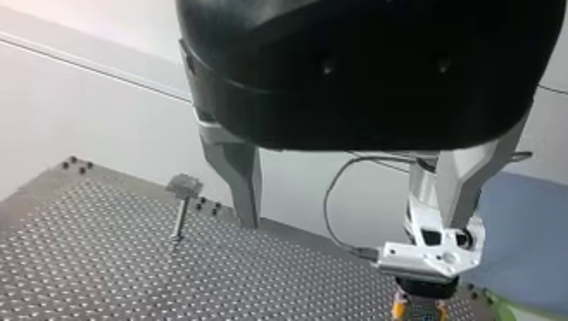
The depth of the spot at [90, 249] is 75cm.
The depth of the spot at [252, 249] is 87cm.
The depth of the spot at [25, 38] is 138cm.
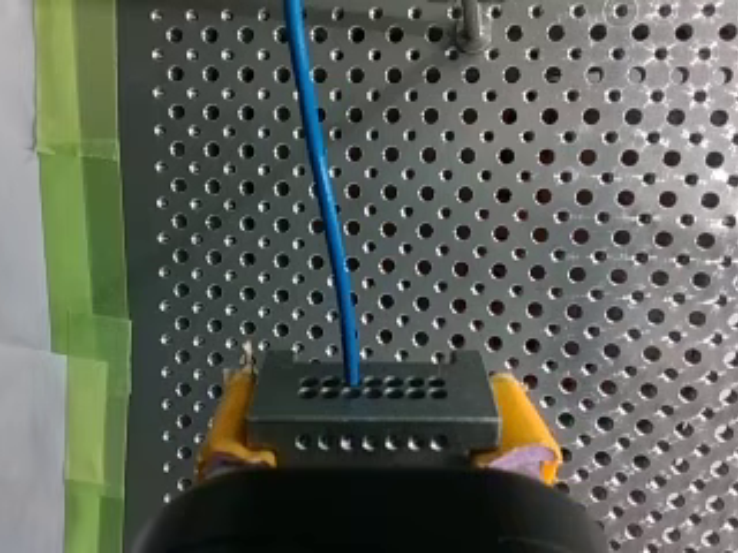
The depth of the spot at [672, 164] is 35cm.
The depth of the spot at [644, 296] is 36cm.
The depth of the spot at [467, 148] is 37cm.
